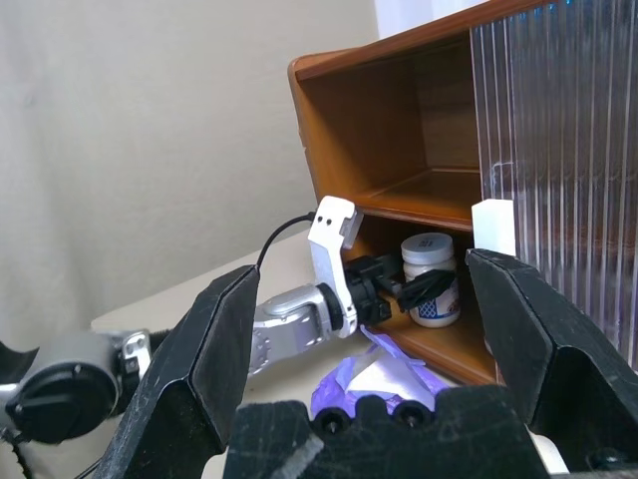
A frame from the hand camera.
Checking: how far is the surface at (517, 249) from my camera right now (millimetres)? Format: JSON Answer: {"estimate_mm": 278}
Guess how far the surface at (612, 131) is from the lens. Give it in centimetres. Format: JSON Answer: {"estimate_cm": 21.2}
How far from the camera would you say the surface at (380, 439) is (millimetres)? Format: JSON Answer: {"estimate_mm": 58}
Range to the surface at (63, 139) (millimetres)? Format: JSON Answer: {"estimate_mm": 743}
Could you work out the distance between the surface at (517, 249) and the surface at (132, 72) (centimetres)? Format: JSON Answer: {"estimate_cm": 80.6}
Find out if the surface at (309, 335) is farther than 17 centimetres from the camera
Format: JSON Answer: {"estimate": true}
